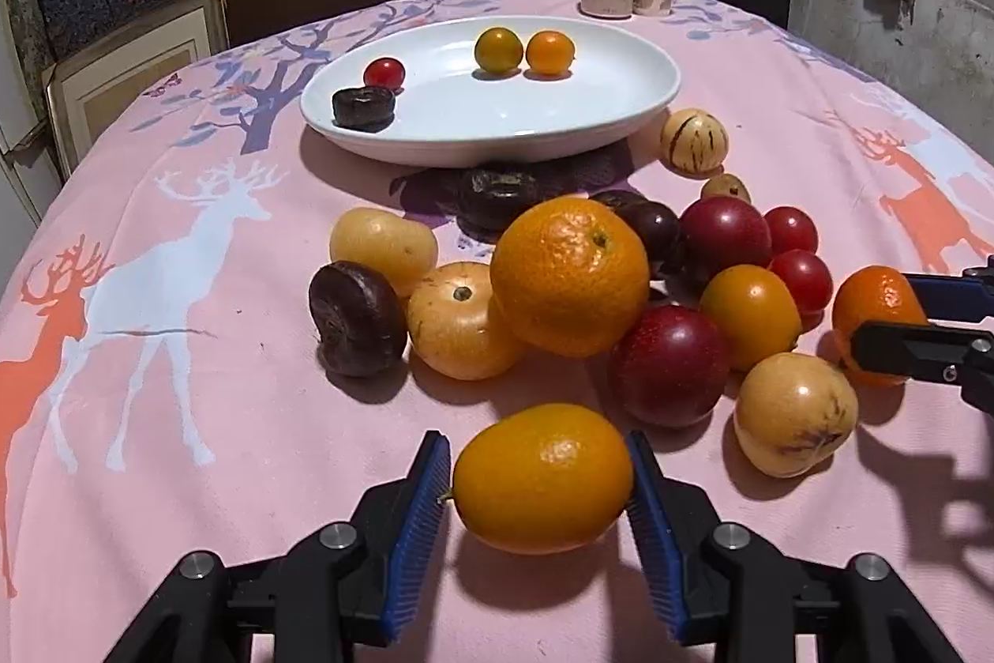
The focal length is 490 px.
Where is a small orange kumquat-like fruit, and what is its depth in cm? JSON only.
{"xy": [542, 488], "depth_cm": 9.3}
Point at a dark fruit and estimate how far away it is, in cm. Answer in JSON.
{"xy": [363, 107], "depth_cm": 26.4}
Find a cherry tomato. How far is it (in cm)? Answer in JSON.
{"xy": [384, 73], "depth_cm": 30.6}
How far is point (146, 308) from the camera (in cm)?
18.8
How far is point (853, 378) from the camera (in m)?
0.162
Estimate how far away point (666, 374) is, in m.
0.137
